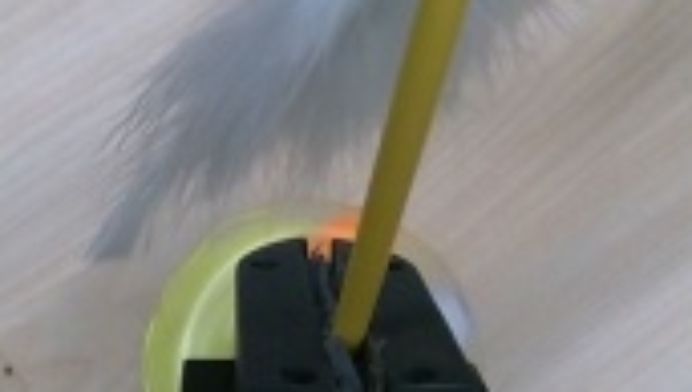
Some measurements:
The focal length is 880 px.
the depth at the spot at pixel column 617, row 66? Reply in plain English.
Answer: About 0.320 meters from the camera.
how far the spot at pixel column 617, row 66 from the spot at pixel column 188, row 179
Reply in plain English.
Answer: roughly 0.153 meters
What distance is there between the spot at pixel column 564, row 357 and the spot at pixel column 394, row 325? Reply in plain English.
Answer: My estimate is 0.214 meters.
If you measured from the camera, would the spot at pixel column 394, row 325 or the spot at pixel column 188, row 179 be closer? Reply in plain English.
Answer: The spot at pixel column 394, row 325 is nearer.
How far off is the spot at pixel column 18, row 341 from whoever took this picture? Reply in plain English.
Answer: Estimated at 0.288 meters.
